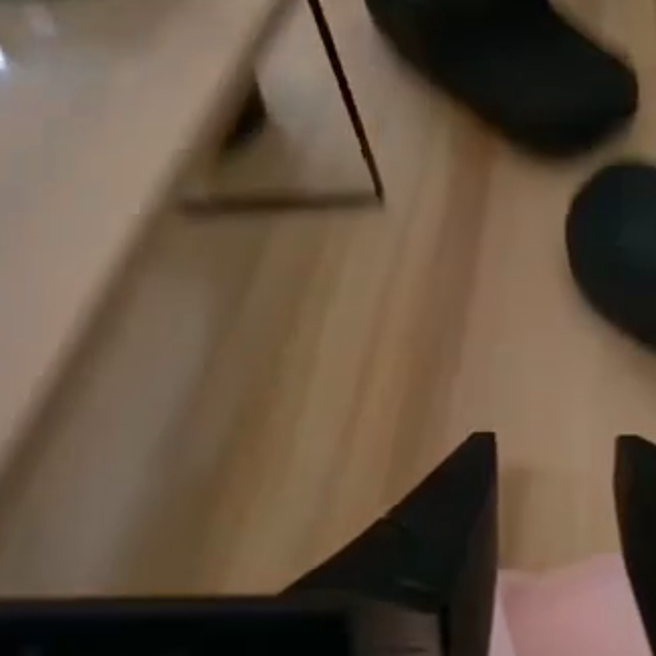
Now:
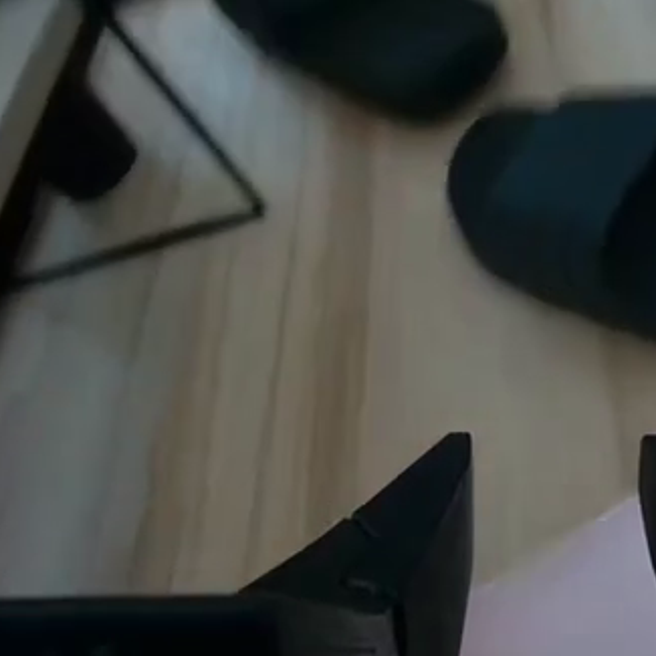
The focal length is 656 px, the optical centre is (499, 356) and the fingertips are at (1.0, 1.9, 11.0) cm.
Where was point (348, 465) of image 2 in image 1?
[428, 449]
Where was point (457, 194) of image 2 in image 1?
[573, 230]
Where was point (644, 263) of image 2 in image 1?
out of view
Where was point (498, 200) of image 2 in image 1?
[623, 245]
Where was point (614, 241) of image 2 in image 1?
out of view
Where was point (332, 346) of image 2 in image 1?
[429, 340]
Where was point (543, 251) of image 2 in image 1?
out of view
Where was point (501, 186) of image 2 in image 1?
[628, 233]
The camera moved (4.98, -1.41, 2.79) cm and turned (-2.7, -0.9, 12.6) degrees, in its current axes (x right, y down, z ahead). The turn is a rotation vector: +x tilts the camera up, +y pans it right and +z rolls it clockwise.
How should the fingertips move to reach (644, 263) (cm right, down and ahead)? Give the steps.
Same point in image 1: out of view, so can't triangulate
Depth by eye ≈ 26.6 cm
Right of the camera = (x - centre x) × depth / focal length = (644 - 499) × 26.6 / 656 = 5.9 cm
Down from the camera = (y - centre y) × depth / focal length = (263 - 356) × 26.6 / 656 = -3.8 cm
Offset = (right, down, depth) - fingertips = (5.9, -3.8, 26.6) - (1.0, 1.9, 11.0) = (4.9, -5.7, 15.6) cm
Is that point where the fingertips would close? no
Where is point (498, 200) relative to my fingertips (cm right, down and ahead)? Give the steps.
Same point in image 1: (623, 245)
Lens distortion: small
Corrected for the turn = (623, 245) rotated by (2.7, 0.9, -12.6) degrees = (604, 187)
Parallax in x = 604 - 498 = 106 px
Pixels from centre = 604 - 499 = 105 px
Depth = (focal length × move right - pixels from centre × move ahead) / parallax = (656 × 4.98 - 105 × 2.79) / 106 = (3266.88 - 292.95) / 106 = 2973.93 / 106 = 28.1 cm
Right of the camera = (x - centre x) × depth / focal length = (498 - 499) × 28.1 / 656 = 0.0 cm
Down from the camera = (y - centre y) × depth / focal length = (200 - 356) × 28.1 / 656 = -6.7 cm
Offset = (right, down, depth) - fingertips = (0.0, -6.7, 28.1) - (1.0, 1.9, 11.0) = (-1.0, -8.6, 17.1) cm
Is that point where the fingertips would close? no
